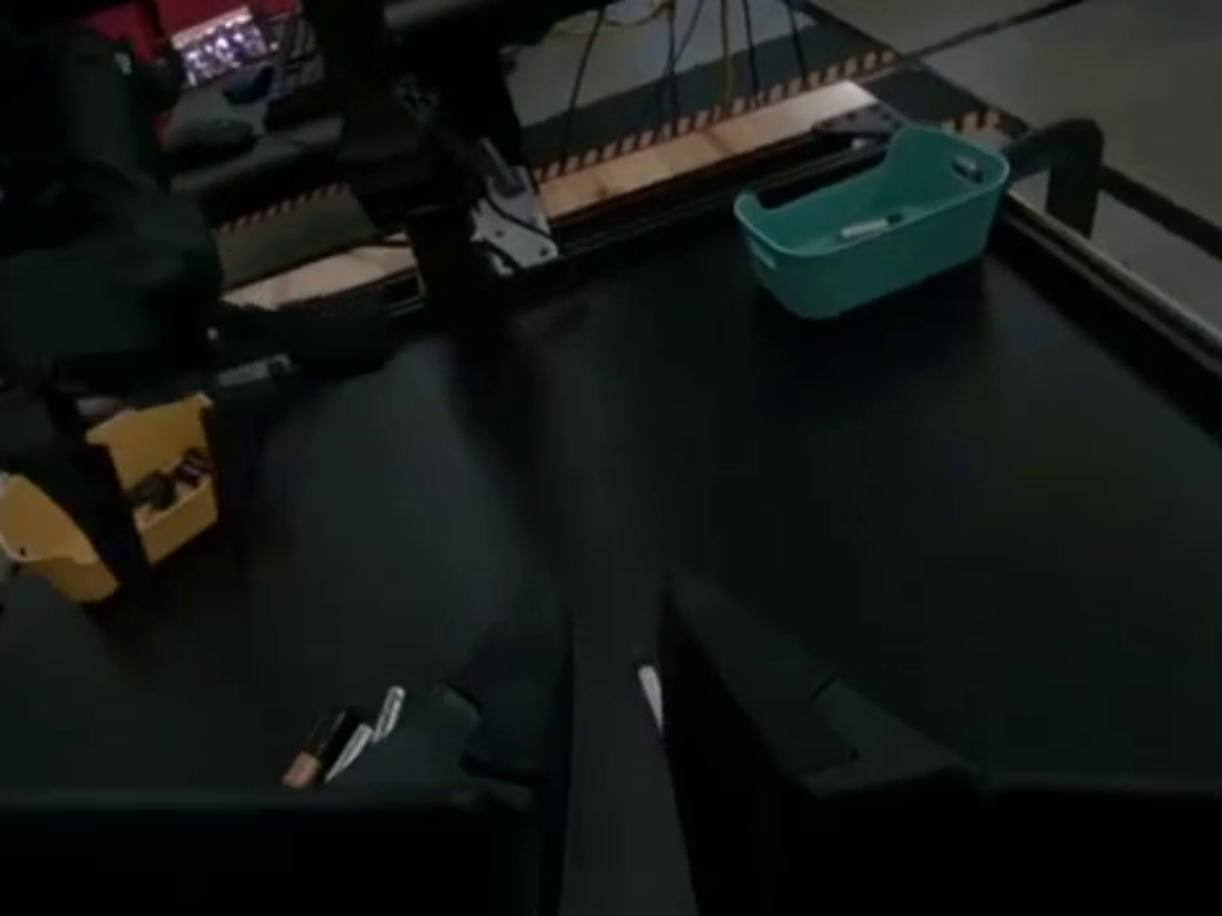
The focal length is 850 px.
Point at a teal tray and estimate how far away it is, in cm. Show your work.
Location: (823, 260)
Edges: (754, 269), (1008, 166)
Apparent size = sqrt((1008 - 754)^2 + (269 - 166)^2) = 274 px
True size ≈ 16.4 cm
Distance = focal length * true size / apparent size = 850 * 16.4 / 274 = 50.9 cm
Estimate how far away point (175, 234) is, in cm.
26.6
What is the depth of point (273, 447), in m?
0.631
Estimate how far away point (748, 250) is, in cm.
58.2
